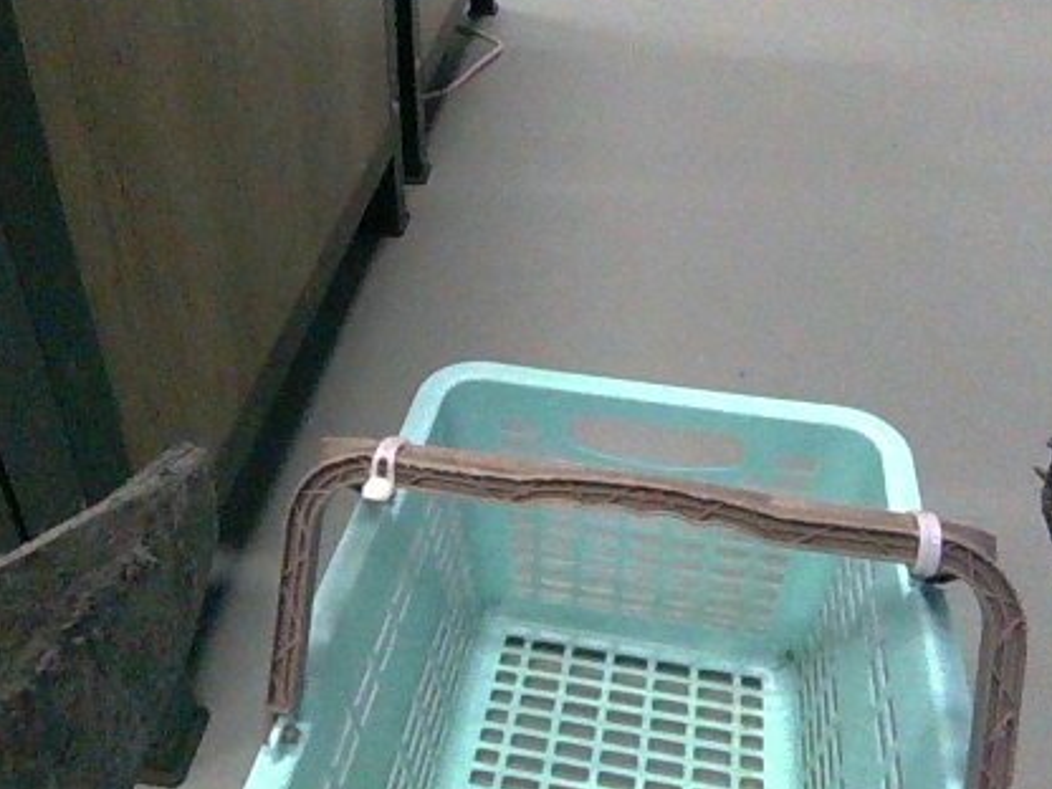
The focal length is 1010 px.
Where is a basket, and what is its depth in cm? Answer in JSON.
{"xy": [636, 625], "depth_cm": 66.9}
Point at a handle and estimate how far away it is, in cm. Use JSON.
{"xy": [901, 537], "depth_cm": 36.0}
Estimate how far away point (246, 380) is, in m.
0.674
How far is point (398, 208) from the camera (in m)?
1.041
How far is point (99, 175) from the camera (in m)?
0.469
